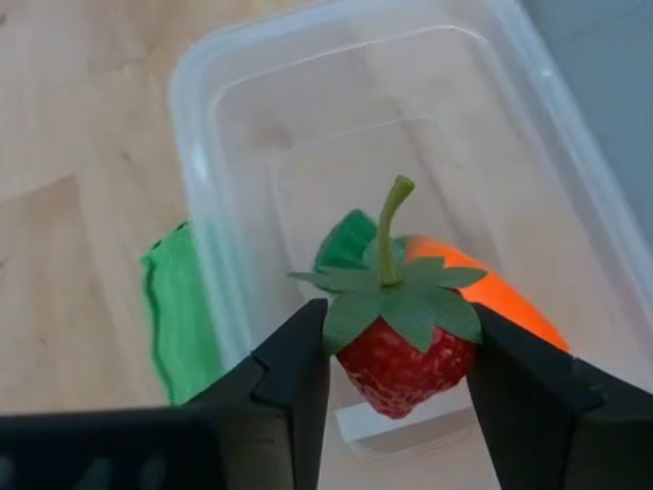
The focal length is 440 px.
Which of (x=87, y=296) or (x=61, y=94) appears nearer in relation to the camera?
(x=87, y=296)

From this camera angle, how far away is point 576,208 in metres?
0.177

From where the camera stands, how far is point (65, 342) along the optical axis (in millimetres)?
182

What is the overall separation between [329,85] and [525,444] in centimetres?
16.0

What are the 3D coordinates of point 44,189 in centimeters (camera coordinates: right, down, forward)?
(-12.1, -2.4, 20.0)

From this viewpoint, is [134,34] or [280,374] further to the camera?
[134,34]

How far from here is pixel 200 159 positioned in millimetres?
190

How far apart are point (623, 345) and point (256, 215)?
0.516ft

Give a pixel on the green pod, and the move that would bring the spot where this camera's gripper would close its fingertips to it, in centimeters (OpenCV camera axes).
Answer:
(177, 327), offset (-7.1, 0.8, 4.7)

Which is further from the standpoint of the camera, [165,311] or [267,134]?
[267,134]

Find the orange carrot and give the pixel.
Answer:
(505, 302)

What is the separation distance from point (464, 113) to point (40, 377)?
0.202 metres

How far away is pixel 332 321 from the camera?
9.2 centimetres

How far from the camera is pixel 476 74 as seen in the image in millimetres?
188

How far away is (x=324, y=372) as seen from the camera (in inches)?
3.24

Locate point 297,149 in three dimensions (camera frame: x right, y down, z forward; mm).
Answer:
(-12, -41, 191)

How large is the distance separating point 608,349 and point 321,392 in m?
0.140

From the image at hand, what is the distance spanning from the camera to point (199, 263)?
0.530ft

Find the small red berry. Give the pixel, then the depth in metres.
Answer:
(395, 366), 0.092 metres

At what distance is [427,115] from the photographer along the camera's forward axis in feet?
0.615
